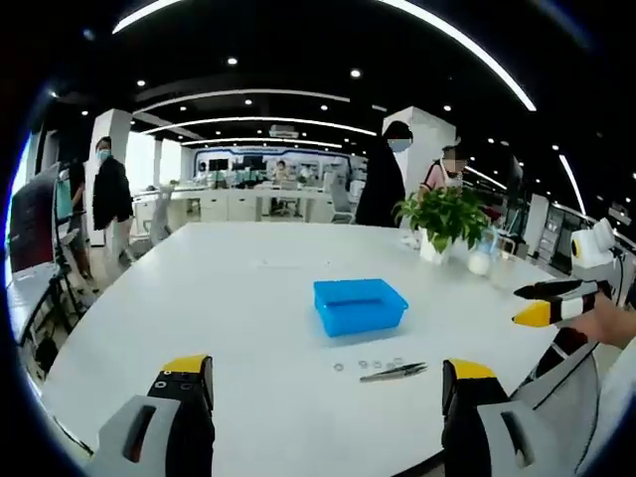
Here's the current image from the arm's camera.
**Is it more than 3 ft from the camera to the container located at (360,305)? Return a boolean.**
False

**Does the surface at (265,325) appear deeper in the image than the surface at (159,167)? Return a boolean.**
False

**checking depth order, the surface at (238,178) or the surface at (436,231) nearer the camera?**
The surface at (436,231)

**Determine whether the surface at (354,194) or the surface at (340,192) is closer to the camera.**
The surface at (340,192)

